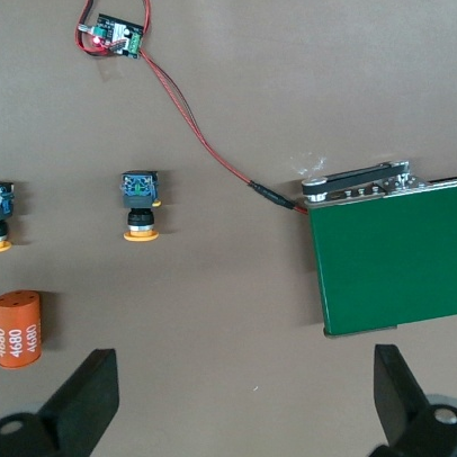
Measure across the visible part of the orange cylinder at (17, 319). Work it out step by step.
Physical span ~ 8.8 cm
Opposite edges: (17, 290), (19, 367)
Apparent span = sqrt((19 - 17)**2 + (367 - 290)**2) = 77 px
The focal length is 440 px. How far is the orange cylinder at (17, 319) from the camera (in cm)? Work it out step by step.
Depth = focal length * physical span / apparent span = 440 * 8.8 / 77 = 50.3 cm
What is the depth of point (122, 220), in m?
0.518
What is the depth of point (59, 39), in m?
0.469
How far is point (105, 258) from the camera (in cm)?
52.8
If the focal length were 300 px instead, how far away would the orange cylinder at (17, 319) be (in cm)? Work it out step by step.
Depth = focal length * physical span / apparent span = 300 * 8.8 / 77 = 34.3 cm
